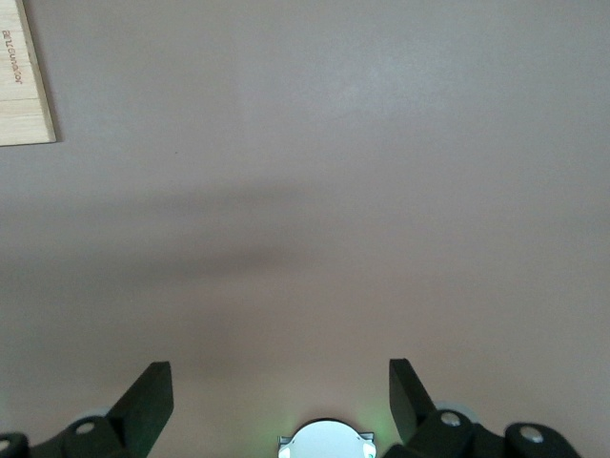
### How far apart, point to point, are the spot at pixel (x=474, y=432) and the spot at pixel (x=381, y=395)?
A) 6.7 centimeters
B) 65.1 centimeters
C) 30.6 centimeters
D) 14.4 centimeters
B)

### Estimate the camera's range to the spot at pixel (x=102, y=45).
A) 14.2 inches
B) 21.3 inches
B)

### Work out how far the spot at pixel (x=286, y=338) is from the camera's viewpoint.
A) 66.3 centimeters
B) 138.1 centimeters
A)

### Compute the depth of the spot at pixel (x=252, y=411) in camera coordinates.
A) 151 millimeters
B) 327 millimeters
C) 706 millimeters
C)

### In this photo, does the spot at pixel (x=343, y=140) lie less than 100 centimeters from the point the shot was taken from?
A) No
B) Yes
B)

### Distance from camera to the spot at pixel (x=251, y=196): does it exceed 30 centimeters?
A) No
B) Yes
B)

